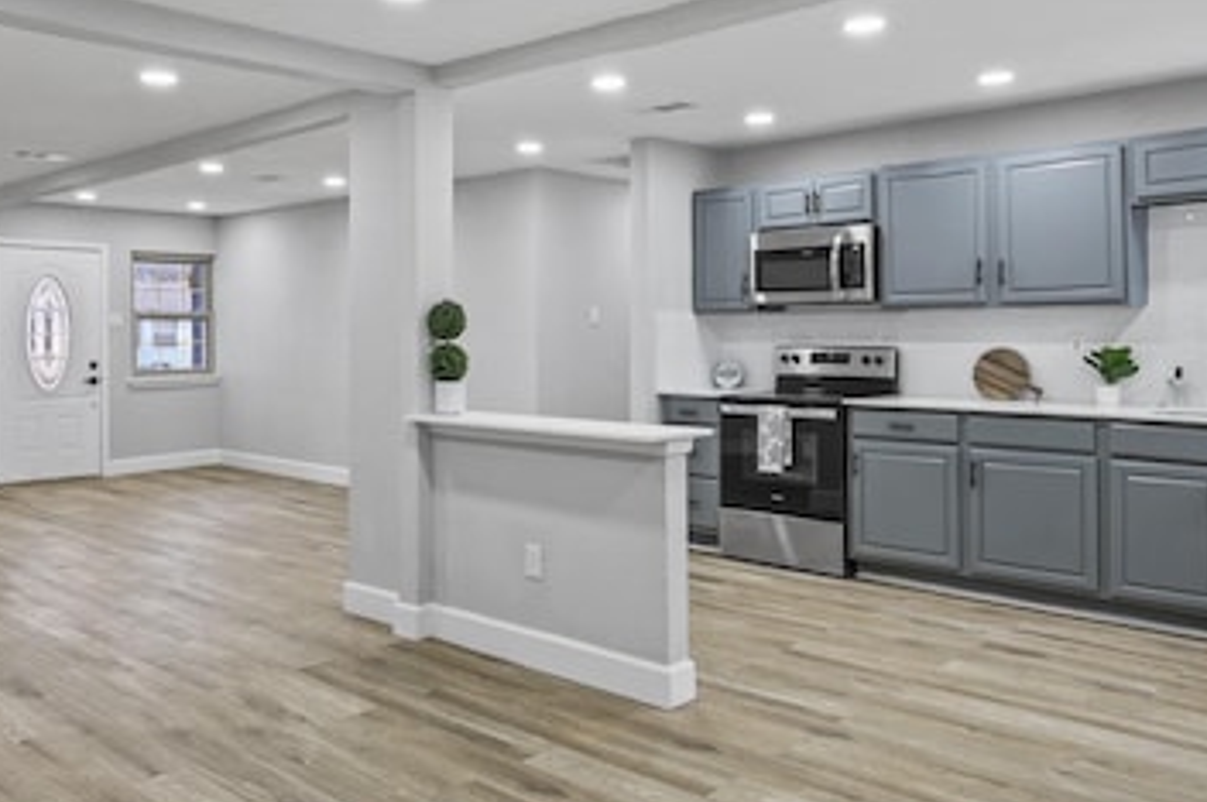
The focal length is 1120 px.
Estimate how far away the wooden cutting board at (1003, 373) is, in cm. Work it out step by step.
Endpoints: (974, 387), (1041, 387)
True size ≈ 35.0 cm
Size in the image = 1041 - 974 = 67 px
Distance = focal length · true size / size in the image = 1120 · 35.0 / 67 = 585.1 cm
